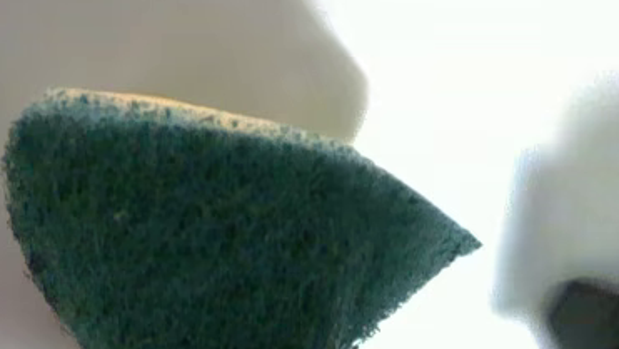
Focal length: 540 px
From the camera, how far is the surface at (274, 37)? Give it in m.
Around 0.086 m
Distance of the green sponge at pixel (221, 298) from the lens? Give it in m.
Around 0.062 m
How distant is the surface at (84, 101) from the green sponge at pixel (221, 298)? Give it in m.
Around 0.028 m
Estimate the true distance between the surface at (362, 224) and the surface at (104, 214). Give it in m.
Around 0.032 m
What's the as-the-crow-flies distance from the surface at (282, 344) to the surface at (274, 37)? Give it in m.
Around 0.047 m
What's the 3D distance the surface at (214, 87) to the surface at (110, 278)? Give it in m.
Around 0.035 m
